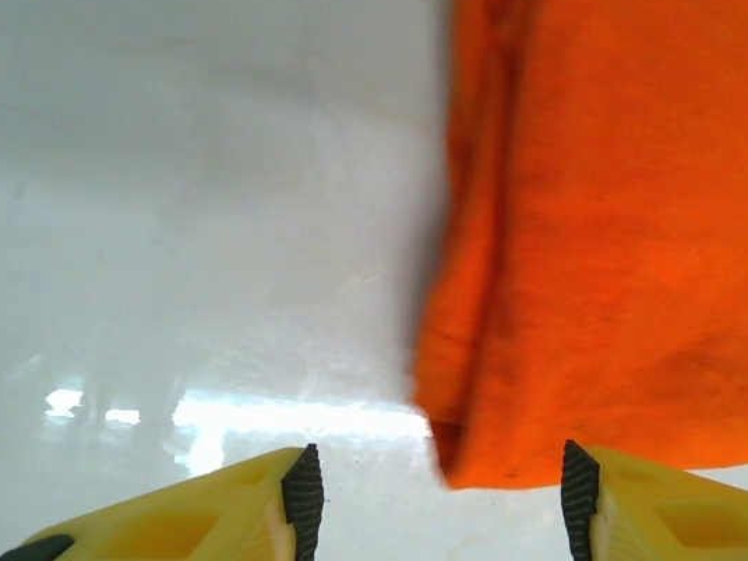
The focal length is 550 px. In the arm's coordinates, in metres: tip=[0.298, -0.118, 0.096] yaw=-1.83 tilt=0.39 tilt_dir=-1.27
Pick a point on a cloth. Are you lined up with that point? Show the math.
Cloth: at (656, 288)
Spot straight below the gripper: (354, 327)
Error right in the picture ≈ 0.094 m
Error up in the picture ≈ 0.007 m
Picture right, in the arm's axes = (cos(yaw), sin(yaw)) = (cos(-1.83), sin(-1.83)) = (-0.256, -0.967)
Picture up, in the arm's axes = (-sin(yaw), cos(yaw)) = (0.967, -0.256)
Move = error right · picture right + error up · picture up = 0.094 · (-0.256, -0.967) + 0.007 · (0.967, -0.256) = (-0.017, -0.093) m
Goal = tip + move = (0.298, -0.118) + (-0.017, -0.093) = (0.281, -0.211) m
Length of the move = √((-0.017)² + (-0.093)²) = 0.095 m
Lined up (within 0.02 m)? 0.095 ≥ 0.02, so no
